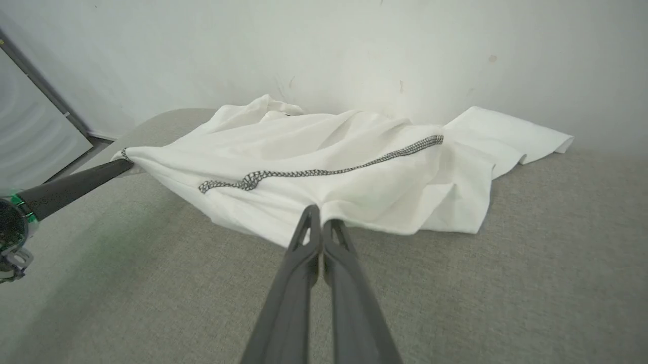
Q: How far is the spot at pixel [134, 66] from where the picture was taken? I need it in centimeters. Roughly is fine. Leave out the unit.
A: 66
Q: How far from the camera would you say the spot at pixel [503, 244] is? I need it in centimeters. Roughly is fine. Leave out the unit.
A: 19
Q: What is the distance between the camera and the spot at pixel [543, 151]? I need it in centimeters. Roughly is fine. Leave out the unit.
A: 25
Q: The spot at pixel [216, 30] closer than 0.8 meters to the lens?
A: yes
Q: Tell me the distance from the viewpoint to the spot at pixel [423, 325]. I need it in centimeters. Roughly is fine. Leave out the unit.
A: 16
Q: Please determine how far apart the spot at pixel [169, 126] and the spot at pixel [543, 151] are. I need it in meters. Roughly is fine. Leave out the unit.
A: 0.56
